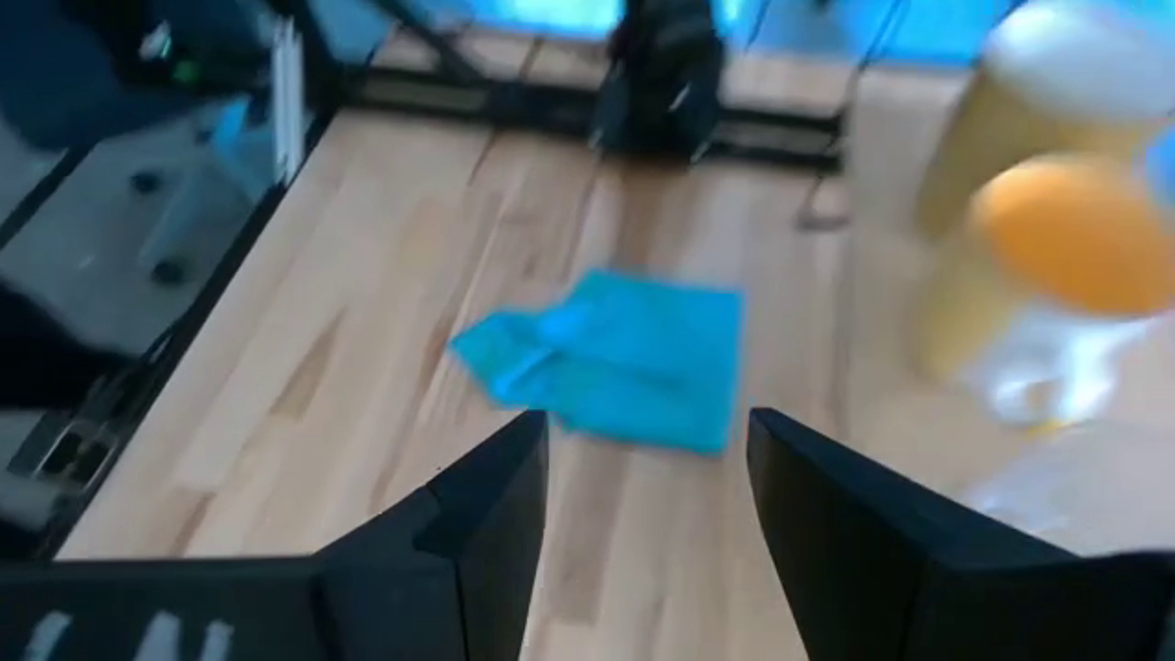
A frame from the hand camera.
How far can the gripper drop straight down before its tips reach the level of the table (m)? 0.347 metres
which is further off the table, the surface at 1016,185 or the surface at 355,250 the surface at 1016,185
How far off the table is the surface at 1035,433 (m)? 0.150 metres
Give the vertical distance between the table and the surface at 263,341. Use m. 0.000 metres
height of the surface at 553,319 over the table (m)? 0.023 metres
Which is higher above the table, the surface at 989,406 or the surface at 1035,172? the surface at 1035,172
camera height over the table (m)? 0.451 metres
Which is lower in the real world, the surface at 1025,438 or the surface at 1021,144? the surface at 1025,438
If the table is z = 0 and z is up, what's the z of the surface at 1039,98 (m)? 0.256 metres
